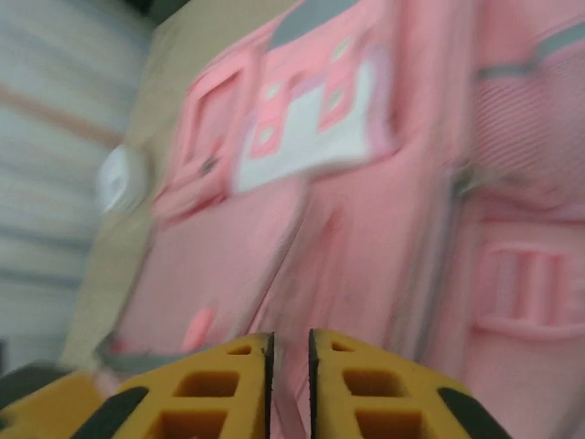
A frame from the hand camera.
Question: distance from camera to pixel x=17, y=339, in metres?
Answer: 0.637 m

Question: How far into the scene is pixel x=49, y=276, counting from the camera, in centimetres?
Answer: 66.9 cm

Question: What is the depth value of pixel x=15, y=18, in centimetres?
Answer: 62.4 cm

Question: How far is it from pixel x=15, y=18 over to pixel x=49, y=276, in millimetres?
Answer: 460 mm

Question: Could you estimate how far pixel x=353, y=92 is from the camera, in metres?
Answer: 0.178 m

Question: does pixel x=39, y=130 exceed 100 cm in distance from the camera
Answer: no

